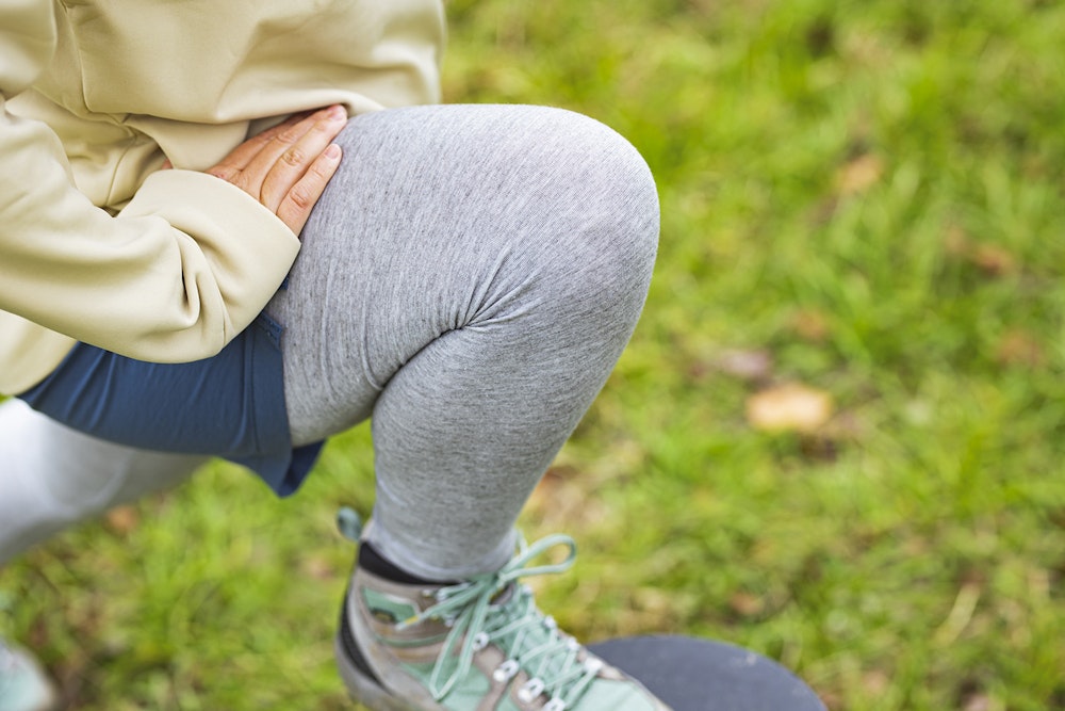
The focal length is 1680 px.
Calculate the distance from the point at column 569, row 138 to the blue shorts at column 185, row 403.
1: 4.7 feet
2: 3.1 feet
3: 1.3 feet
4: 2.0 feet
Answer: 3
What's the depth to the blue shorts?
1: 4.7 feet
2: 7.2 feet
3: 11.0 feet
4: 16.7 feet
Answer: 1
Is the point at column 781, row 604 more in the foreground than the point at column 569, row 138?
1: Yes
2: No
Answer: 2
